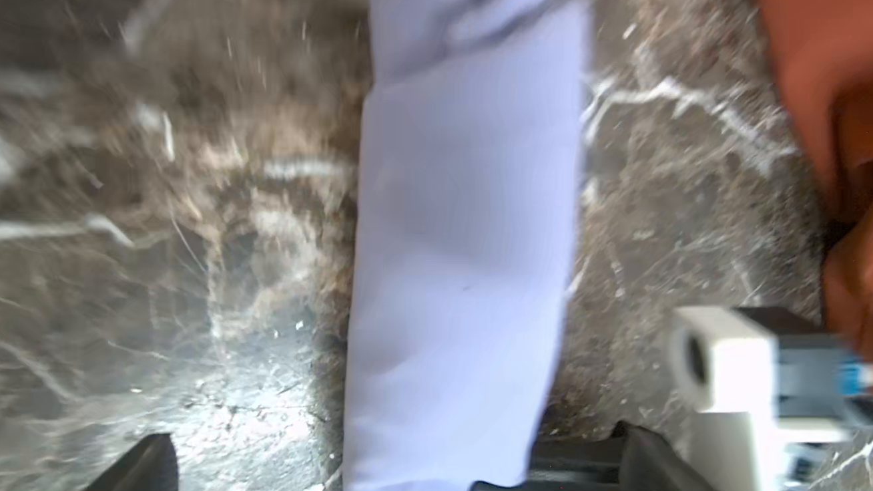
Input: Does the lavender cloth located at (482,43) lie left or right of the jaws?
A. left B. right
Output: B.
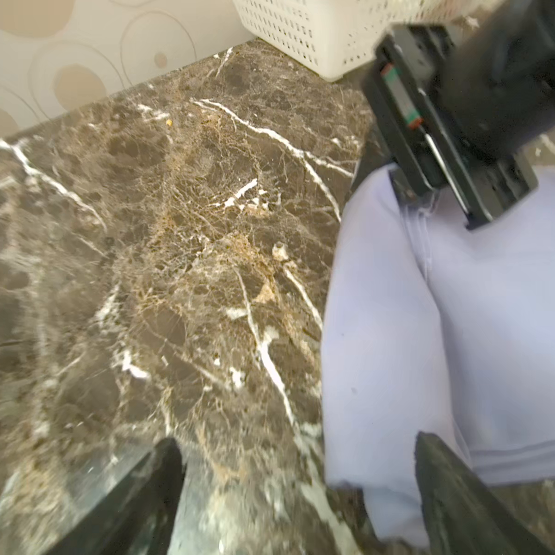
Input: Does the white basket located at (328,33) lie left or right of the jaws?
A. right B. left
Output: A.
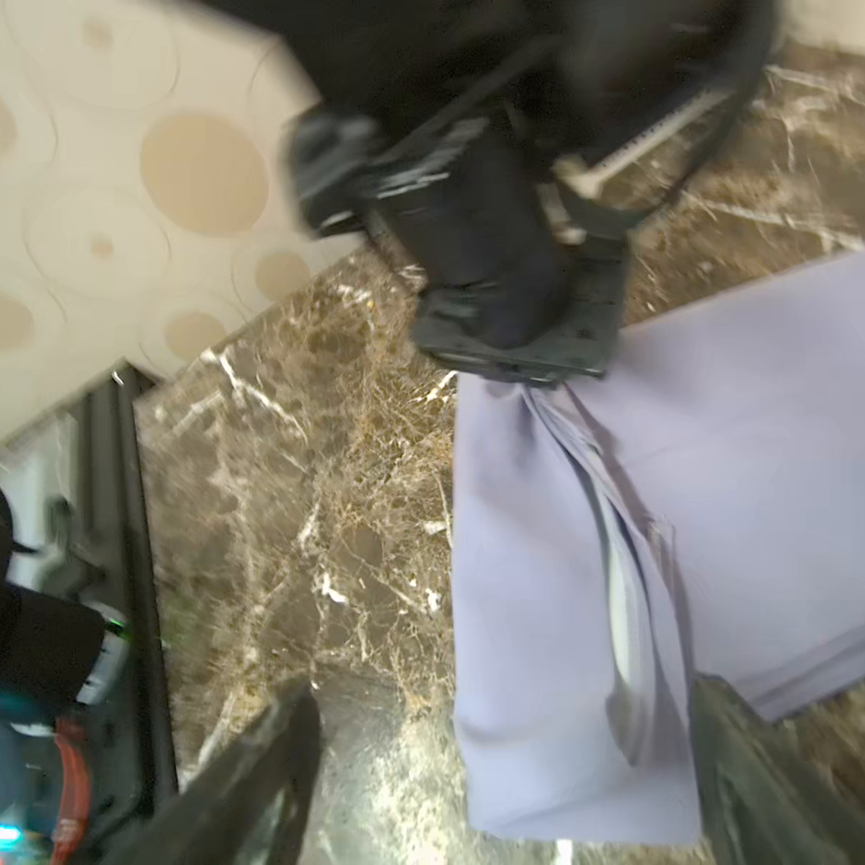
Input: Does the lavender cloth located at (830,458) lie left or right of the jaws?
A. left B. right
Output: B.
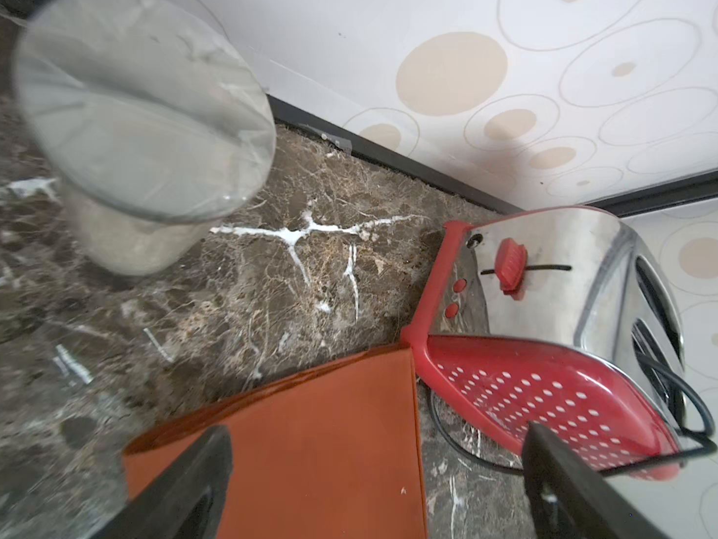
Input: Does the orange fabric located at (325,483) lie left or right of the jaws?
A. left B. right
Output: A.
